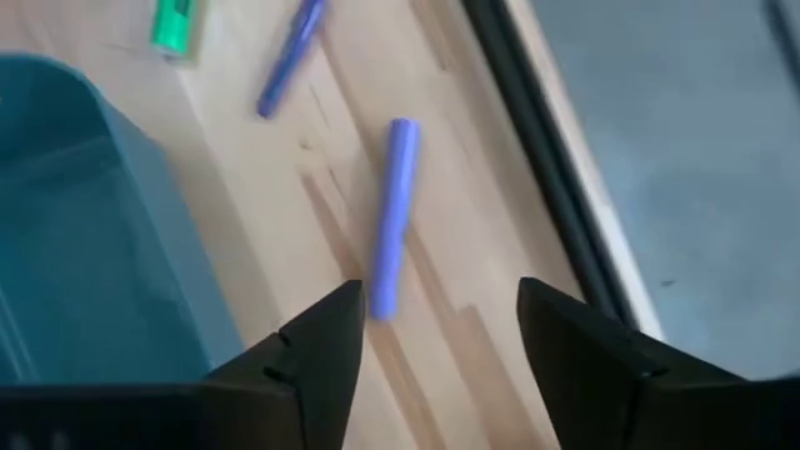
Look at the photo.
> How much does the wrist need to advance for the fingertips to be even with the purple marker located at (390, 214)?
13.3cm
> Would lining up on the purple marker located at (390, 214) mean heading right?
no
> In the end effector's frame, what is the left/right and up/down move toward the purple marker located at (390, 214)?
2.1cm left / 2.3cm down
